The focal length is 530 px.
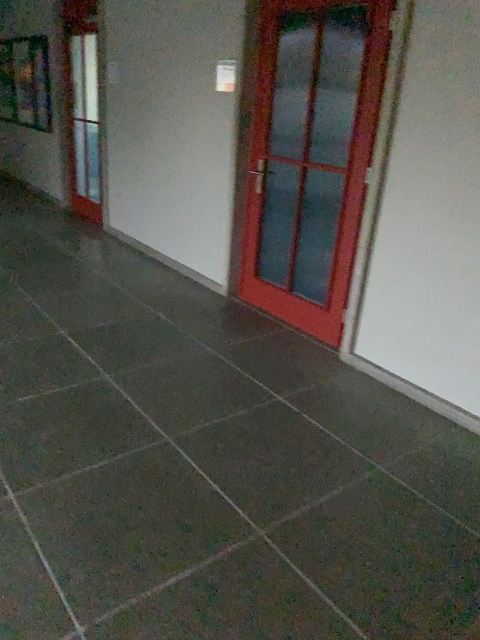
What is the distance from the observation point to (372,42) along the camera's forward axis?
111 inches

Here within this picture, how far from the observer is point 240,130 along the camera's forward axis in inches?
152

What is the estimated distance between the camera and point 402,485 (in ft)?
7.34

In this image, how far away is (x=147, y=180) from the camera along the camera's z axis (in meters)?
4.93

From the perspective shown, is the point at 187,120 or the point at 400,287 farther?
the point at 187,120

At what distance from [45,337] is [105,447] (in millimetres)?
1207

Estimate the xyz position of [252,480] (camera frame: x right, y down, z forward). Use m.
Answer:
(0.06, 0.70, 2.22)

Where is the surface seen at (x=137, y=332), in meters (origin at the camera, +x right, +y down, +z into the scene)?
(-0.66, 0.13, 3.46)

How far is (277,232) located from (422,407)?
5.19 feet

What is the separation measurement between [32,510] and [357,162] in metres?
2.31

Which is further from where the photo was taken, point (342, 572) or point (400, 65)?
point (400, 65)

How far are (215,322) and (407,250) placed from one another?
1.44 meters

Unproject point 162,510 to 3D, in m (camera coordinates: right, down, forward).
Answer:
(-0.29, 0.75, 2.02)

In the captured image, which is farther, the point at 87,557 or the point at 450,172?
the point at 450,172

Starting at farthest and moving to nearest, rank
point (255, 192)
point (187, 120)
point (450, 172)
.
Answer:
point (187, 120) > point (255, 192) > point (450, 172)

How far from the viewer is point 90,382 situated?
112 inches

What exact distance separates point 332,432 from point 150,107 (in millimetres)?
3456

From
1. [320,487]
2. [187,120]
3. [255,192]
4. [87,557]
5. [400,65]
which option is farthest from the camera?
[187,120]

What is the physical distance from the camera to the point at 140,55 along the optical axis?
474 centimetres

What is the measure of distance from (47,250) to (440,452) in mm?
3901

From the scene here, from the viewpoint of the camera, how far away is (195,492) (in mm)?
2127

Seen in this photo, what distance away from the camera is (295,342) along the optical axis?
3482 millimetres

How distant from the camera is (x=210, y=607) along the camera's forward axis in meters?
1.64
